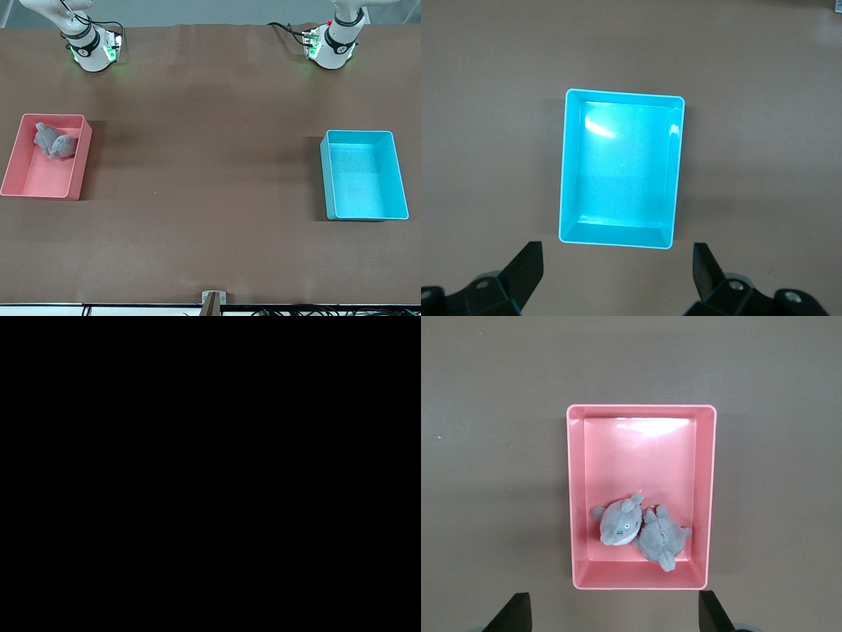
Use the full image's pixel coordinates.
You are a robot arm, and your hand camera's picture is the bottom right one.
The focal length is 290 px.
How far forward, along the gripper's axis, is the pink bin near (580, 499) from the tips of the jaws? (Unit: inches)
about 15.2 inches
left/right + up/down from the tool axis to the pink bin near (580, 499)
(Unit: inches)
3.4 inches left, 0.1 inches up
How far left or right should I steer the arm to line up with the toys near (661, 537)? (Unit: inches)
2.6 inches right
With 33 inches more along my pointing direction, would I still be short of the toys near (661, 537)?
no
